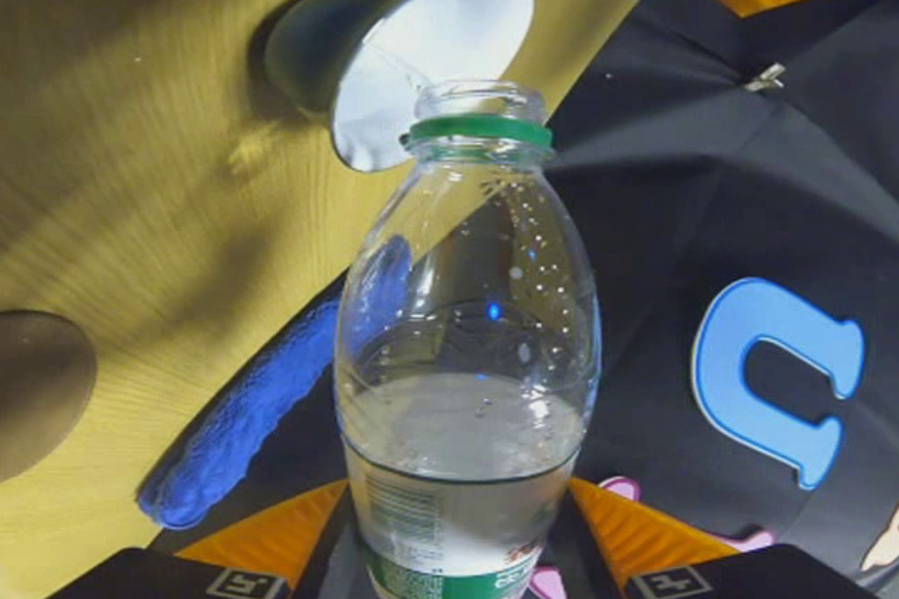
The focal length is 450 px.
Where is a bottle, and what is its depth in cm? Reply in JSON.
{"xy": [468, 328], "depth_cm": 9.2}
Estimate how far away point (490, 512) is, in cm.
10.1
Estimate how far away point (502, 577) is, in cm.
11.4
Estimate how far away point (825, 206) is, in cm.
46.3
